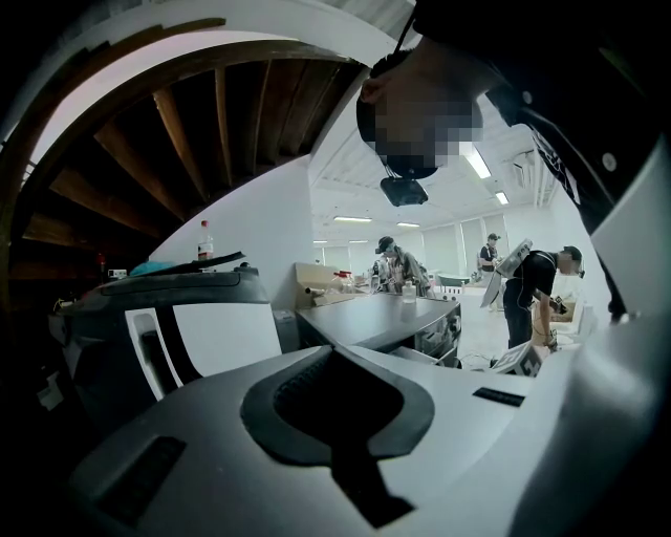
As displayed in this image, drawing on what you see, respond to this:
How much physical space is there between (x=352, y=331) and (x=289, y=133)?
1.74 metres

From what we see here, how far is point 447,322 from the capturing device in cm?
47.3

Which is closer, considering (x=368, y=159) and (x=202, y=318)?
(x=202, y=318)

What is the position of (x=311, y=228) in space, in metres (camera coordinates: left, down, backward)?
(0.222, -0.490, -1.831)

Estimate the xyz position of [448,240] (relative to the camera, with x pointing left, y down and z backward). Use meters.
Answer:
(-4.282, -1.050, -4.957)

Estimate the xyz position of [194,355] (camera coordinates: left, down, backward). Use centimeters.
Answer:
(28.6, 18.0, -24.7)

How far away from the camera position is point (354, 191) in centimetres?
284.7

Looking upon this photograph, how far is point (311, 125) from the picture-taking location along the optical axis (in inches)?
50.80

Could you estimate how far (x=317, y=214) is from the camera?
4.26 metres

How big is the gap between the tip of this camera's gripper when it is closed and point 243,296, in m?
0.34

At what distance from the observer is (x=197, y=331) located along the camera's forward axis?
0.858 ft

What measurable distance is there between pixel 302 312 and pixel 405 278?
4.710ft

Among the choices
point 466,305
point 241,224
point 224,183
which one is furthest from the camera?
point 466,305

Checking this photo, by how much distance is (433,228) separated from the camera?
17.692ft

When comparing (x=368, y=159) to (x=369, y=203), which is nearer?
(x=368, y=159)

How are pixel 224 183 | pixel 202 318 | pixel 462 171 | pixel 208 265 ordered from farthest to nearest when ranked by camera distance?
pixel 462 171, pixel 224 183, pixel 208 265, pixel 202 318

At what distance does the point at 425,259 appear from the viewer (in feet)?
19.05

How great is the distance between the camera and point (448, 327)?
0.47m

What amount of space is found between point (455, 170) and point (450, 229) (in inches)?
137.09

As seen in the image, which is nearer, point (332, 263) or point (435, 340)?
point (435, 340)

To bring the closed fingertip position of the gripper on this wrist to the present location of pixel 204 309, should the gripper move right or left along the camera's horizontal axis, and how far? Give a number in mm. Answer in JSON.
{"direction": "left", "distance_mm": 275}

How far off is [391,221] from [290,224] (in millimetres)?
4529

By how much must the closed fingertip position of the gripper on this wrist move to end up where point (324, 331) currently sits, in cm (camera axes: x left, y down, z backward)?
(2.8, 14.6, -37.3)

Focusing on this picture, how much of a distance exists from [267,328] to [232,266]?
125.1cm

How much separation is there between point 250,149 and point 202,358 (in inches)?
56.82

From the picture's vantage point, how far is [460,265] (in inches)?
182.72

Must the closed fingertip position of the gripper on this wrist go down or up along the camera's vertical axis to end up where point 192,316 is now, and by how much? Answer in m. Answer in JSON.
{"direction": "down", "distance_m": 0.044}
